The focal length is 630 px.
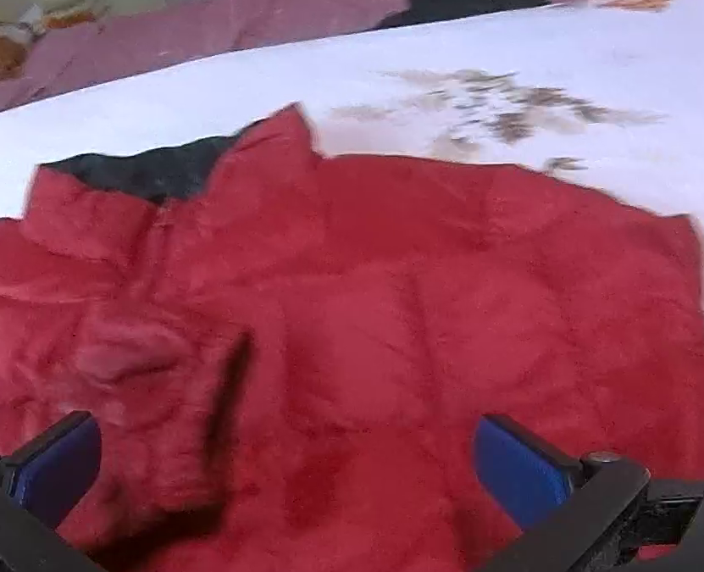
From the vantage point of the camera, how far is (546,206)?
12.12 inches

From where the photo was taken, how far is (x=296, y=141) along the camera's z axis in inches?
14.25

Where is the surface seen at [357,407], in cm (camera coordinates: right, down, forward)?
(0.3, 4.7, 24.3)

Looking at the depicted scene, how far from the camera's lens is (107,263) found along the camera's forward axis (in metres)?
0.323

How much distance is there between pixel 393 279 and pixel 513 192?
8.4cm

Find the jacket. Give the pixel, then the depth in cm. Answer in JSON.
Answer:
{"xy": [374, 326], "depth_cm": 27.1}

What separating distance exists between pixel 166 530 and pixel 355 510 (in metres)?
0.069

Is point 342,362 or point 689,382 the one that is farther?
point 342,362

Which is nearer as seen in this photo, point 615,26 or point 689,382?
point 689,382

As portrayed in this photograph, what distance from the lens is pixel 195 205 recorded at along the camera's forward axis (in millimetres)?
344

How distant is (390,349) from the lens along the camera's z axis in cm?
26.2

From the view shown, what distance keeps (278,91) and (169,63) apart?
103.4 cm

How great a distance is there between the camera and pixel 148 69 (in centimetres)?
137.7

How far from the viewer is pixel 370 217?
0.316 metres

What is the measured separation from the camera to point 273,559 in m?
0.200

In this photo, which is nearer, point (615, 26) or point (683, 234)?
point (683, 234)

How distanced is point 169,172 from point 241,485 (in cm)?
22.6

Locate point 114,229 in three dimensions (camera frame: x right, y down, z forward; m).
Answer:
(-0.133, -0.032, 0.338)
